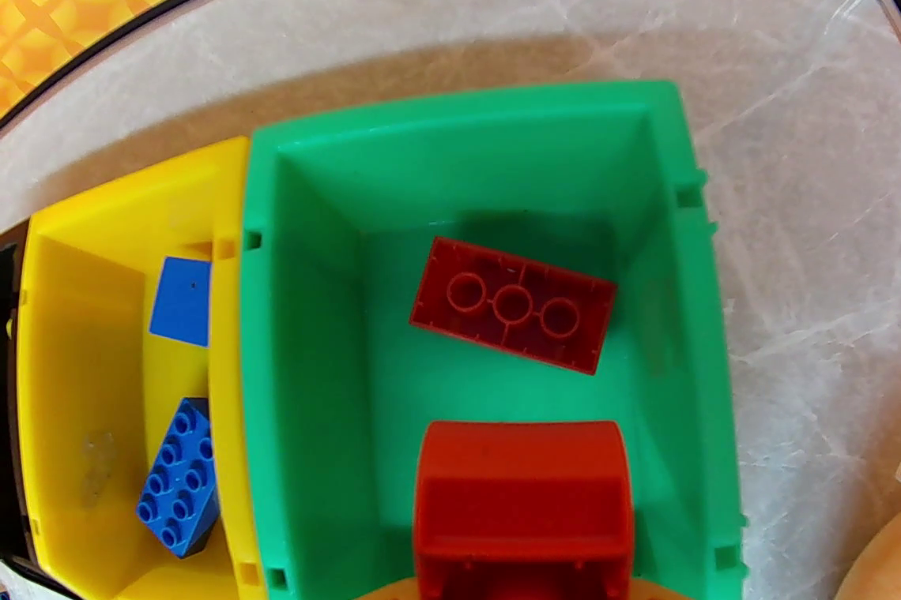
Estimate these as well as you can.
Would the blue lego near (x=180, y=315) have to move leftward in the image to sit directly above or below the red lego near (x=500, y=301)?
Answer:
no
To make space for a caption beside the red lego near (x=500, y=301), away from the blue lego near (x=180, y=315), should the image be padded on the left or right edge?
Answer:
right
